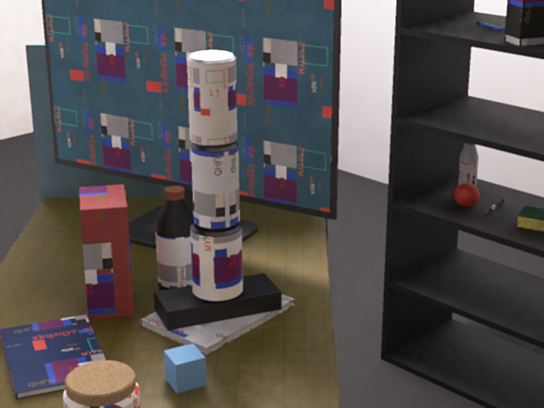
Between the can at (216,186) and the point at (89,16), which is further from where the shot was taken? the point at (89,16)
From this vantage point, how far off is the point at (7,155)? 430 cm
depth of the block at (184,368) 126 cm
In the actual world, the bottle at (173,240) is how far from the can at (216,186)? 17 cm
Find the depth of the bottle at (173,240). 149 cm
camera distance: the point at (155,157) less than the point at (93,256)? no
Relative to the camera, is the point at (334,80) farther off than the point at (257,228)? no
